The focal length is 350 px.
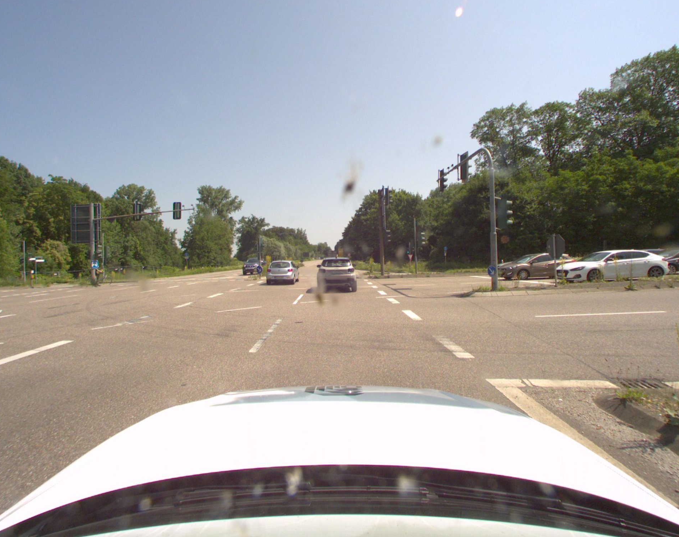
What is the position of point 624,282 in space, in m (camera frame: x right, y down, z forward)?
(10.81, 0.51, 13.58)

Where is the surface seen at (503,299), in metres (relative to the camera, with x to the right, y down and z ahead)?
(5.31, 0.96, 11.46)

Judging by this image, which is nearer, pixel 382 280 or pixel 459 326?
pixel 459 326

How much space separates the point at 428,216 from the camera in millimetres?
49886

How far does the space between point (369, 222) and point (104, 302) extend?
173 feet

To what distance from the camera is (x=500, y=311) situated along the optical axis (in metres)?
9.05

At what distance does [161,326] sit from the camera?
7921 mm

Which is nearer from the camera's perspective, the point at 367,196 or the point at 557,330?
the point at 557,330

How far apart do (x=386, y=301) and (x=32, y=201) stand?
7353cm

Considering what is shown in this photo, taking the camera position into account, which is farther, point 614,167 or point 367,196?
point 367,196

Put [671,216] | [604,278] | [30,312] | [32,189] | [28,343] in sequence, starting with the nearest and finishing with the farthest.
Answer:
[28,343] < [30,312] < [604,278] < [671,216] < [32,189]

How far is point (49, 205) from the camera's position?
2472 inches

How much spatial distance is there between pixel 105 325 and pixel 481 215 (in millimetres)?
38547

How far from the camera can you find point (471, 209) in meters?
40.1

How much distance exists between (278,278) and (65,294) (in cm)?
1302

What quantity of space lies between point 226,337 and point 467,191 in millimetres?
40834

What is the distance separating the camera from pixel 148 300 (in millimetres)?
14330

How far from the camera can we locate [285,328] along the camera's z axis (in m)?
7.45

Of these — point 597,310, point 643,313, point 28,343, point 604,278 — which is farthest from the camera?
point 604,278

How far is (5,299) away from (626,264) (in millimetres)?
31474

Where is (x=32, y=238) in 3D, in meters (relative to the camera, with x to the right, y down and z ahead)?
(-58.51, -5.74, 64.08)

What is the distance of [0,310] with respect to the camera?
511 inches

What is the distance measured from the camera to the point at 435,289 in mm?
15302
